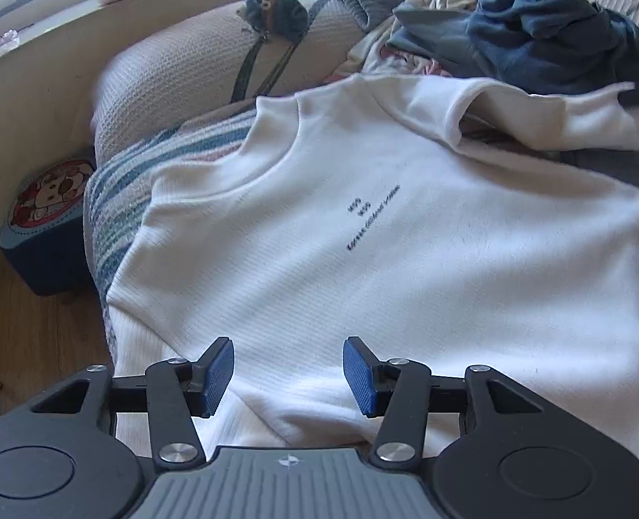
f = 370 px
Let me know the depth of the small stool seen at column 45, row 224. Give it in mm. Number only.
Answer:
514
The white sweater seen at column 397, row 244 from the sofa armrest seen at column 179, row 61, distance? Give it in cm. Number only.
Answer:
36.8
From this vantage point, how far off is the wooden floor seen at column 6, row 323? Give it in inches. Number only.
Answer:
24.9
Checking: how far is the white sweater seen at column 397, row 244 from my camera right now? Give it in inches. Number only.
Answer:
8.9
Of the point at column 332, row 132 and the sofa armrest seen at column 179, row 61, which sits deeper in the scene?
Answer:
sofa armrest seen at column 179, row 61
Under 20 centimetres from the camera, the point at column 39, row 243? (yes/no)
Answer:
No
